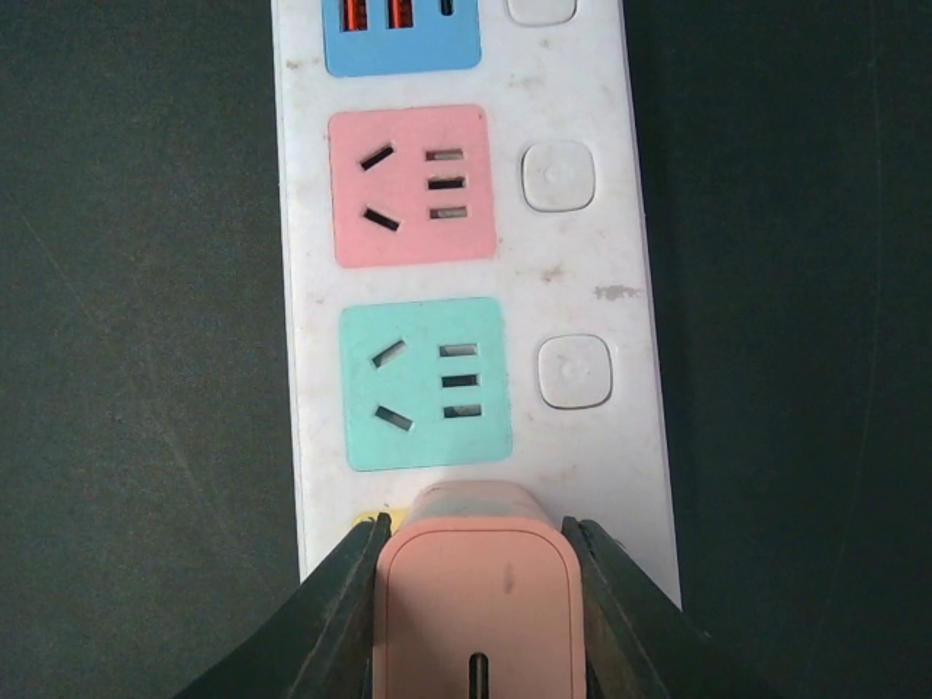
Q1. From the gripper camera's point of view, where exactly is the green outlet? Please answer with x, y, z in cm using the axes x forward, y left, z up.
A1. [12.0, 0.7, -0.5]

Q2. The camera defines the axes x forward, y left, z up. What's the position of the white power strip relative to it in cm?
A2. [12.2, -0.8, 3.2]

